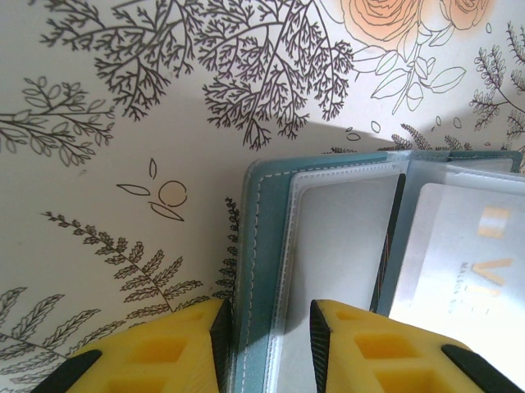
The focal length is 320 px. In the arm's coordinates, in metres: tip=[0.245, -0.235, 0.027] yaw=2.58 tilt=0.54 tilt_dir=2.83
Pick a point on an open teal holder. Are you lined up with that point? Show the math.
Open teal holder: at (250, 270)
Where the gripper would land: (271, 313)
Gap right in the image ≈ -0.008 m
Gap up in the image ≈ 0.020 m
Image right, in the arm's axes = (cos(yaw), sin(yaw)) = (cos(2.58), sin(2.58)) = (-0.846, 0.533)
Image up, in the arm's axes = (-sin(yaw), cos(yaw)) = (-0.533, -0.846)
Move = gap right · image right + gap up · image up = -0.008 · (-0.846, 0.533) + 0.020 · (-0.533, -0.846) = (-0.004, -0.021) m
New position = tip + move = (0.245, -0.235) + (-0.004, -0.021) = (0.241, -0.256) m
Distance to move = √((-0.004)² + (-0.021)²) = 0.021 m
Lined up (within 0.02 m)? 0.021 ≥ 0.02, so no
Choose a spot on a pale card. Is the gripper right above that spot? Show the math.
Pale card: at (459, 270)
Where the gripper would land: (271, 313)
Gap right in the image ≈ 0.073 m
Gap up in the image ≈ -0.002 m
Image right, in the arm's axes = (cos(yaw), sin(yaw)) = (cos(2.58), sin(2.58)) = (-0.846, 0.533)
Image up, in the arm's axes = (-sin(yaw), cos(yaw)) = (-0.533, -0.846)
Move = gap right · image right + gap up · image up = 0.073 · (-0.846, 0.533) + (-0.002) · (-0.533, -0.846) = (-0.061, 0.041) m
New position = tip + move = (0.245, -0.235) + (-0.061, 0.041) = (0.184, -0.194) m
Distance to move = √((-0.061)² + 0.041²) = 0.073 m
Lined up (within 0.02 m)? 0.073 ≥ 0.02, so no
